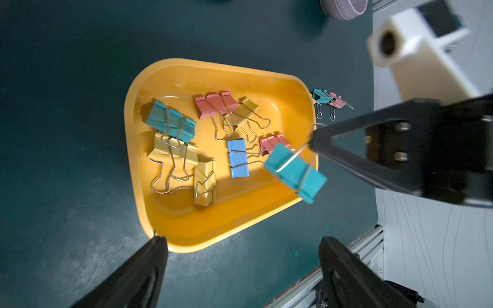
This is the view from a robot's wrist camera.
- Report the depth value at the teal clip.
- 137 mm
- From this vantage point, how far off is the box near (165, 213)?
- 195 mm
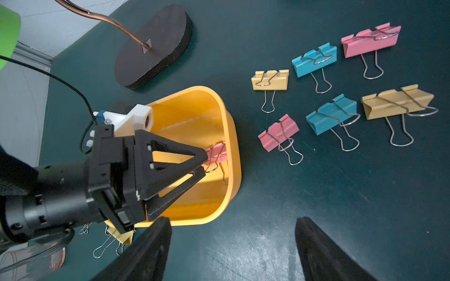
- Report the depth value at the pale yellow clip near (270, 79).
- 220 mm
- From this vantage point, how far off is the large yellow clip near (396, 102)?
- 171 mm
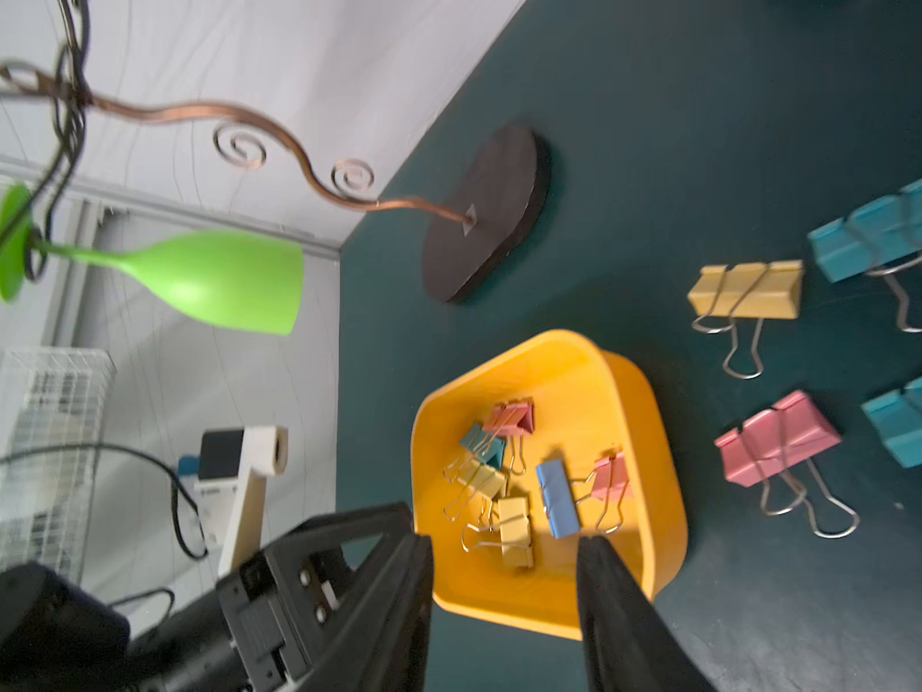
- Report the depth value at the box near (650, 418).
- 242 mm
